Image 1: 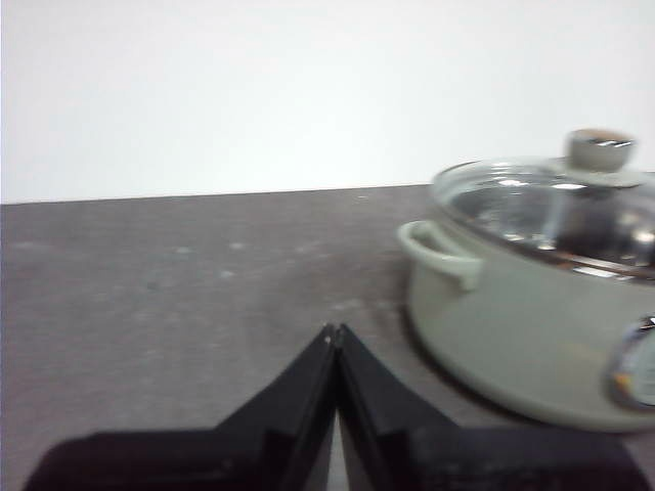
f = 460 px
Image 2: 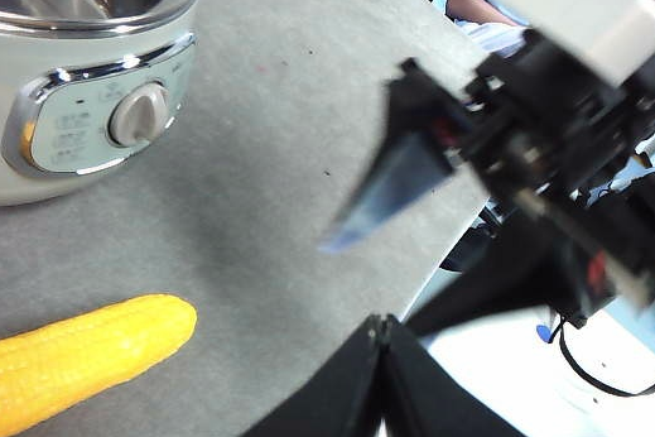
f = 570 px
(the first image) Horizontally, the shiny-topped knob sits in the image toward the right.
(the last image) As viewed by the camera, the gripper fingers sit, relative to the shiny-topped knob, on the right.
